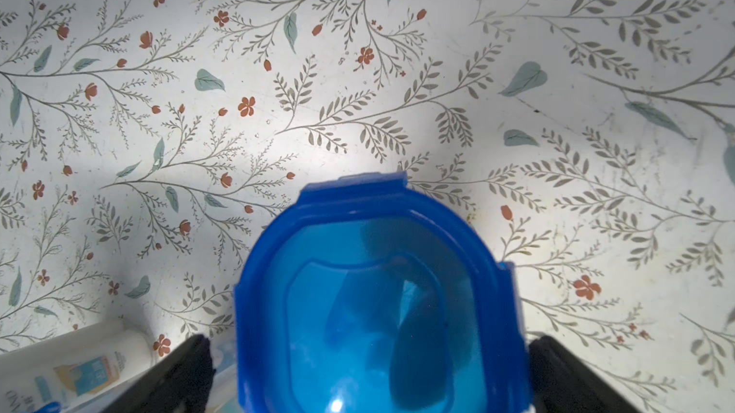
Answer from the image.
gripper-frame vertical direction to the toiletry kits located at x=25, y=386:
down
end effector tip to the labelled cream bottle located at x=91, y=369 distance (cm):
25
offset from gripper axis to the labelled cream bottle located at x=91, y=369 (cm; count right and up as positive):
(-20, -13)
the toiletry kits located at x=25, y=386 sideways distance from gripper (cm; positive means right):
-21
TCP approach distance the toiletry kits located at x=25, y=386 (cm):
6
